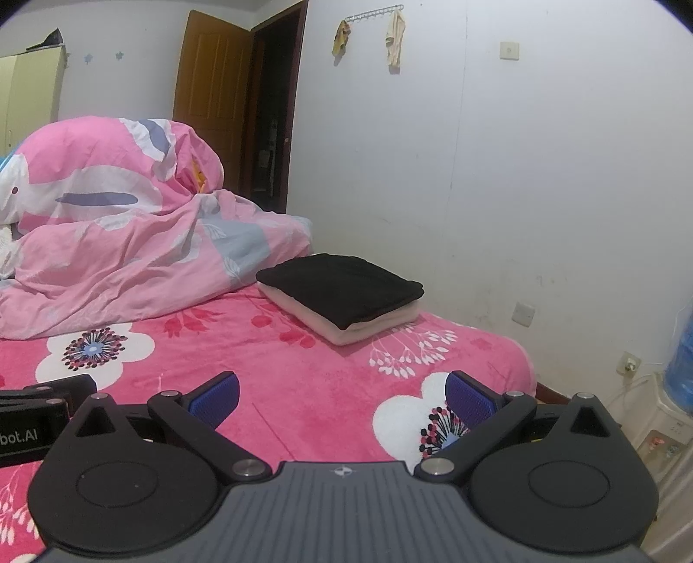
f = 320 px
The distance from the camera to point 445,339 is 61 centimetres.
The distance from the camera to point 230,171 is 251 centimetres.
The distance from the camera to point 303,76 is 179 centimetres.
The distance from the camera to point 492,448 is 6 centimetres.
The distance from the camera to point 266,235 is 82 centimetres.
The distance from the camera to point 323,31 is 155 centimetres.
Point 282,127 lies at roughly 216 centimetres from the camera.
